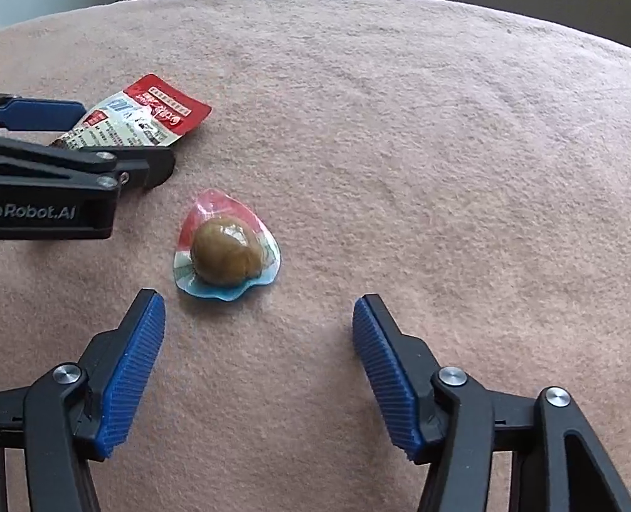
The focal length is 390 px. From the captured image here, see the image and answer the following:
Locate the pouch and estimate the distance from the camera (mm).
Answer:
(153, 111), 169 mm

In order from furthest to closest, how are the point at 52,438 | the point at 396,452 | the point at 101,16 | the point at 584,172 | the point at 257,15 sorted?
the point at 101,16 > the point at 257,15 > the point at 584,172 > the point at 396,452 > the point at 52,438

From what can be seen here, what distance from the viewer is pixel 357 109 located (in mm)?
177

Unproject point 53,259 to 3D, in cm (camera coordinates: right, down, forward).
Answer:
(-11.7, 0.5, 14.6)

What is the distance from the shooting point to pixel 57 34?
0.841ft

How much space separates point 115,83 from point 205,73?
6.5cm

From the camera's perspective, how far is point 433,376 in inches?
3.35

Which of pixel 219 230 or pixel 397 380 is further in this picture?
pixel 219 230

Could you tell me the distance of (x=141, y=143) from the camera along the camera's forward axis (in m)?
0.160

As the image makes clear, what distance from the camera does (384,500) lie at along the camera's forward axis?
101 mm

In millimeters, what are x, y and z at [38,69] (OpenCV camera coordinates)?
(-226, -150, 230)

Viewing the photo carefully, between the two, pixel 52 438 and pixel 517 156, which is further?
pixel 517 156

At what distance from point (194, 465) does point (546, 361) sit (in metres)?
0.123

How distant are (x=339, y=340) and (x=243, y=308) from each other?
0.116 feet

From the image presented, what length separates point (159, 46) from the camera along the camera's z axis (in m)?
0.220

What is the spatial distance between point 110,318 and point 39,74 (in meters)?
0.239

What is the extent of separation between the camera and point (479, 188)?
15.2cm

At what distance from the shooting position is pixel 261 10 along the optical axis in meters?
0.230
